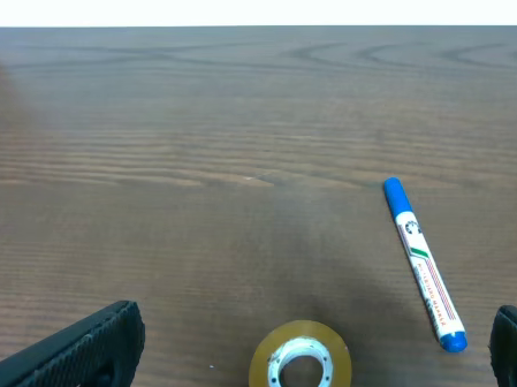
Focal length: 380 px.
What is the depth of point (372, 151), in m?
0.36
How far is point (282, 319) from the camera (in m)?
0.24
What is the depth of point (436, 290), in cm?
23.9
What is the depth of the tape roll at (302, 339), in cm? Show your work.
Real size ≈ 5.4 cm
Edges: (252, 359), (350, 359)
Apparent size = 350 − 252 = 98 px
Depth = focal length × real size / apparent size = 380 × 5.4 / 98 = 20.9 cm
